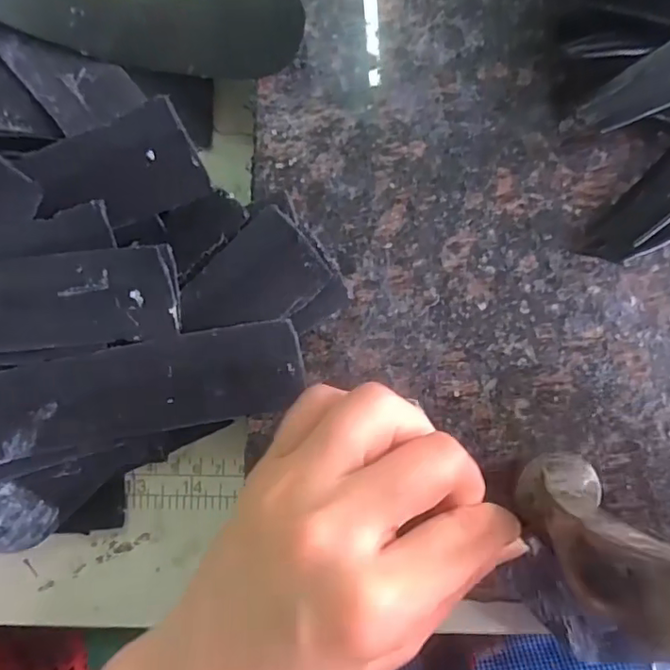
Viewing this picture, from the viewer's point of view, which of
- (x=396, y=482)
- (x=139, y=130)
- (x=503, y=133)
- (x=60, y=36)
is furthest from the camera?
(x=60, y=36)

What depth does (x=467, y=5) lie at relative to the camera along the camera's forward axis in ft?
0.78

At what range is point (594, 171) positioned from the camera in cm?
22.8

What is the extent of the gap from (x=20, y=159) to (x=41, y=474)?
12.2 cm

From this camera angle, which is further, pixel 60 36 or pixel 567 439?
pixel 60 36

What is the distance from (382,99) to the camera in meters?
0.23

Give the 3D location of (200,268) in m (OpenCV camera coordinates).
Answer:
(-0.052, -0.024, 0.226)

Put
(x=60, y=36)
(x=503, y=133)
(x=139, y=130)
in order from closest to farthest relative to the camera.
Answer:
1. (x=139, y=130)
2. (x=503, y=133)
3. (x=60, y=36)

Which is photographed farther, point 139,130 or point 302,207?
point 302,207

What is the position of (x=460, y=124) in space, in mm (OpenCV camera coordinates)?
(50, -82, 233)

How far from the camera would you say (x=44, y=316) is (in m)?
0.22

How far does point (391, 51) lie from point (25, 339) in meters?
0.18

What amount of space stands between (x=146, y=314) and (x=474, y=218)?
133mm

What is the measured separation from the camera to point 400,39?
0.24m

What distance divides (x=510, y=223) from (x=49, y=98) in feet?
0.66

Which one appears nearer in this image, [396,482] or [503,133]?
[396,482]

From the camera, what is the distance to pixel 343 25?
238mm

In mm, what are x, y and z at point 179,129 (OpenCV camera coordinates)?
(-53, -69, 205)

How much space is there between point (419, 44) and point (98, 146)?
129 millimetres

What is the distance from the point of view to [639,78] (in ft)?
0.68

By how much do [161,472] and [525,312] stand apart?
0.17 m

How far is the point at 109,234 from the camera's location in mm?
220

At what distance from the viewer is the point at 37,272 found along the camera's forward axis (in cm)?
22.3
